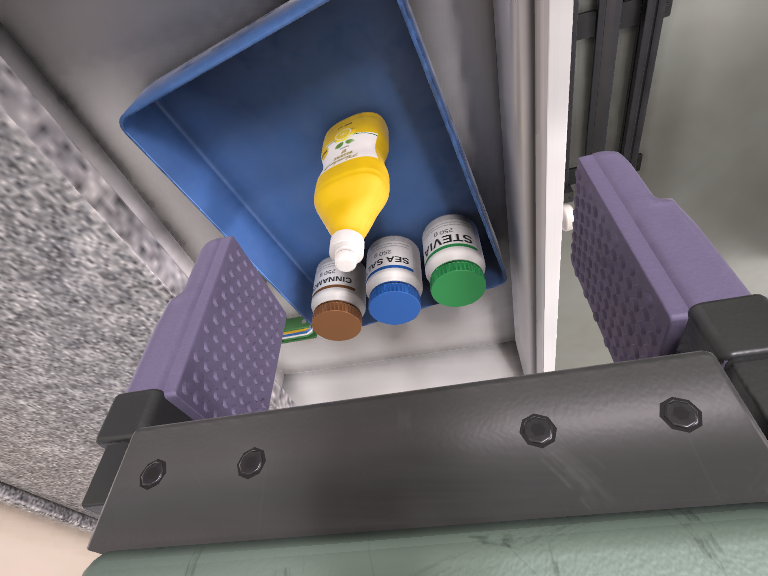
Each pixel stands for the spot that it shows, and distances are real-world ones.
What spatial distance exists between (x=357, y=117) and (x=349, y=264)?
21.3cm

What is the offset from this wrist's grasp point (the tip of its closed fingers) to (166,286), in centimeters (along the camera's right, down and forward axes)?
(-21.8, 1.0, 29.1)

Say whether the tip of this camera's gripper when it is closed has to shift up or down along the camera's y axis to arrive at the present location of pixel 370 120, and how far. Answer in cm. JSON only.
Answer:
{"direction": "up", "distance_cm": 17.3}

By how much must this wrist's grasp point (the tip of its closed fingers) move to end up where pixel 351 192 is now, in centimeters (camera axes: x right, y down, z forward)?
(-3.7, -7.7, 27.1)

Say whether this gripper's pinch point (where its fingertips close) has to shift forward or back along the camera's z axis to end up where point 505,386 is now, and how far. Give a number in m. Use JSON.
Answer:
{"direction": "back", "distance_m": 0.066}

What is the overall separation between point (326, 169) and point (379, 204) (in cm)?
7.6

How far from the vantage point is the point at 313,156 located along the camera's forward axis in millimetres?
541

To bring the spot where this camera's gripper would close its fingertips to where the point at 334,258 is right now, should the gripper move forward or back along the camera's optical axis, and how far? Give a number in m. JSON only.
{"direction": "forward", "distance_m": 0.250}

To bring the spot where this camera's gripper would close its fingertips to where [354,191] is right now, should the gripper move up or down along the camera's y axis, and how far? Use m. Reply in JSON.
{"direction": "up", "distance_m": 0.077}

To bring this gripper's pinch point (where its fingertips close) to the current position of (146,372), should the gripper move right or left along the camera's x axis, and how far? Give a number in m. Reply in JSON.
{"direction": "left", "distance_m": 0.060}

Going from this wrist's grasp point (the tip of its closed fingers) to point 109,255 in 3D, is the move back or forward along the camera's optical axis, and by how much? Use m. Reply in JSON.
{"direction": "forward", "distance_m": 0.256}

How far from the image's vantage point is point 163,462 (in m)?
0.072

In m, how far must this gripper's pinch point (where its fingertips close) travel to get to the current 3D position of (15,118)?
0.328

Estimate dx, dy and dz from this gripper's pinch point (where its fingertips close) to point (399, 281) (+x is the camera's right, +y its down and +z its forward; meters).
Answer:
(0.013, 0.003, 0.444)

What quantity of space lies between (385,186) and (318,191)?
6.6 centimetres

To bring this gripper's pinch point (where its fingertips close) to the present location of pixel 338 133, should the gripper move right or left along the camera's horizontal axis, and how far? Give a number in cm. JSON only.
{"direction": "left", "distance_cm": 5.8}

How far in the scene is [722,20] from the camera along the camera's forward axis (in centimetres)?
108.3

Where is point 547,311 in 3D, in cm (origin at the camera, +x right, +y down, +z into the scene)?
(19.2, 2.8, 50.8)

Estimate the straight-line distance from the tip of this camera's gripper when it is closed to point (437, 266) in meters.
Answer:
0.435

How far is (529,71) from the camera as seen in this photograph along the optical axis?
34.5 centimetres
